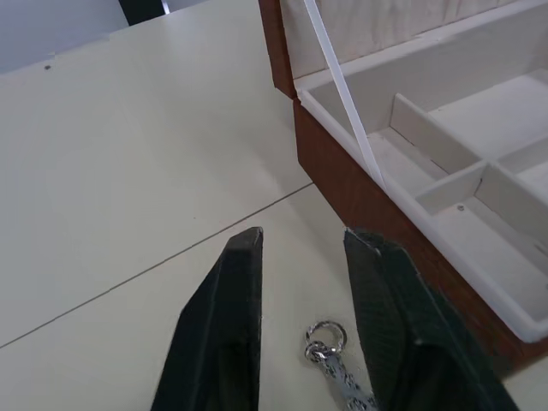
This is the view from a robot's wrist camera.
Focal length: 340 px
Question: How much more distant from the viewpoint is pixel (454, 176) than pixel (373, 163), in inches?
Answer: Pixel (454, 176) sits 1.3 in further back.

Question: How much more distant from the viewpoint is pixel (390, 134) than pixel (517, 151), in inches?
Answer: Pixel (390, 134) sits 2.0 in further back.

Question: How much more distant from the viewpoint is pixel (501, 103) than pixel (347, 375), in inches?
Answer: Pixel (501, 103) sits 4.1 in further back.

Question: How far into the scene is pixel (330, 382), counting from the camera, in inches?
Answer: The camera is 5.9 in from pixel (330, 382).

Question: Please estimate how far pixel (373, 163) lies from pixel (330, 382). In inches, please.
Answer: approx 4.0 in

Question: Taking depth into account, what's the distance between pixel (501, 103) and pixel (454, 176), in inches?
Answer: It comes to 4.6 in.

